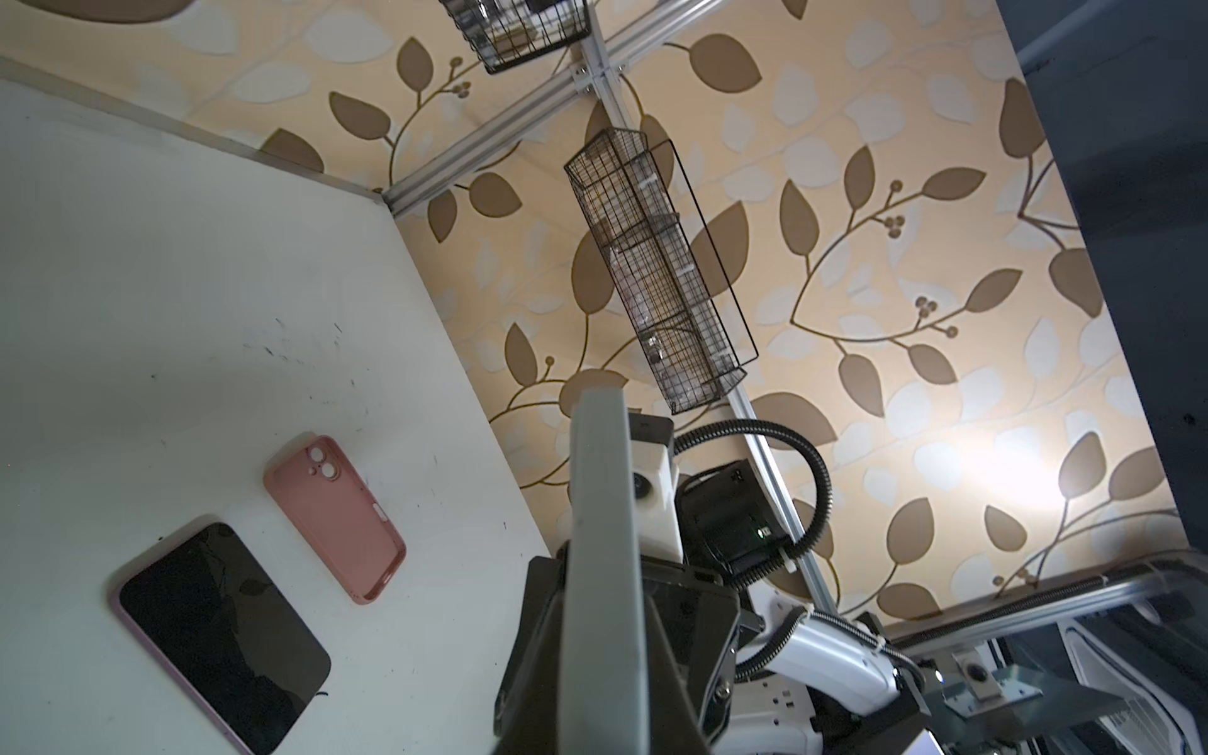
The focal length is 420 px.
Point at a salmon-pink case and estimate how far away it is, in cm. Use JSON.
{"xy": [321, 494], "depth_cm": 40.2}
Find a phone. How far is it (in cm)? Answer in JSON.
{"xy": [203, 606], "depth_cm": 28.9}
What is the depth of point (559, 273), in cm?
75.2
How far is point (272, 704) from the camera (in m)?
0.302
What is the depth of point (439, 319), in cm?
72.0
